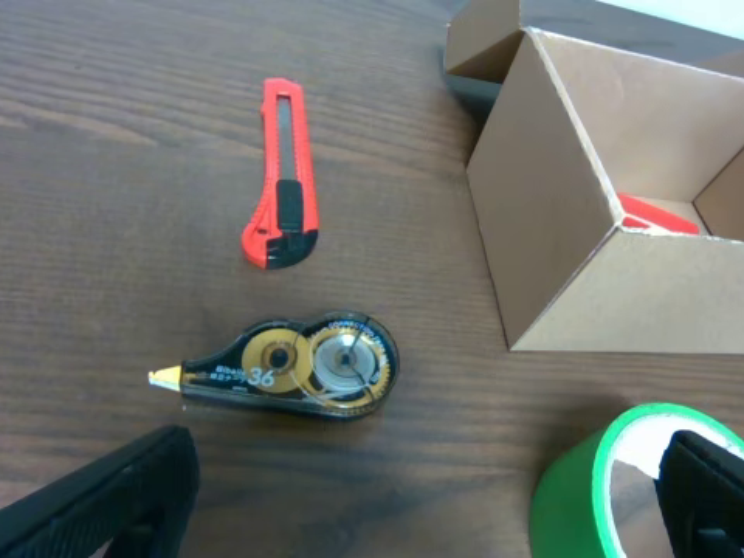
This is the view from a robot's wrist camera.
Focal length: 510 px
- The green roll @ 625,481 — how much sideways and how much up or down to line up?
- right by 4.0 inches / down by 5.1 inches
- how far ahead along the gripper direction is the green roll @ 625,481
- 4.4 inches
